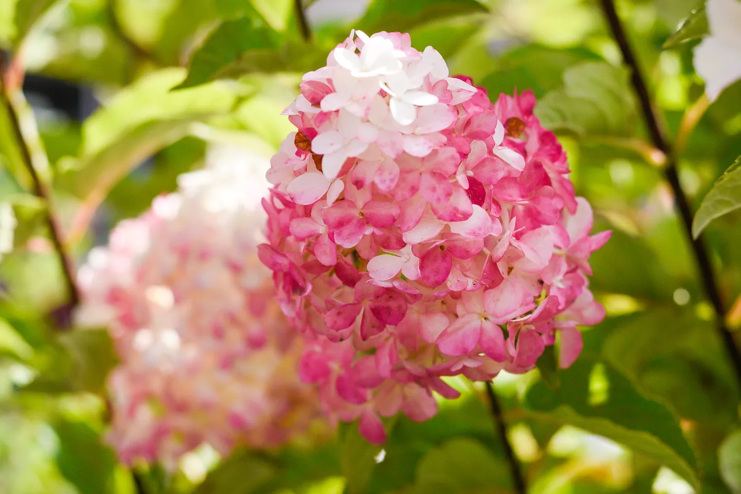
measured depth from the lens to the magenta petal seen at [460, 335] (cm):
35
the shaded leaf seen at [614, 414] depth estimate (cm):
44
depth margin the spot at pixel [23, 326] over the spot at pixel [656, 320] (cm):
11
